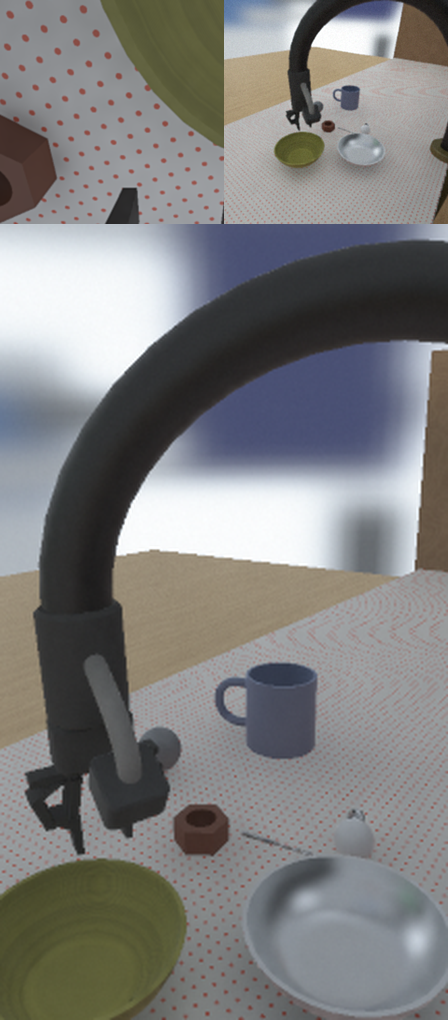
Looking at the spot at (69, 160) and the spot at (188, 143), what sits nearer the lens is the spot at (188, 143).
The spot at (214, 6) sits 8.1 cm from the camera.
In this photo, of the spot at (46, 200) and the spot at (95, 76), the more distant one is the spot at (46, 200).
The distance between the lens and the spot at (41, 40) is 11.2 cm.
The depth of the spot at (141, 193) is 12.9 cm.
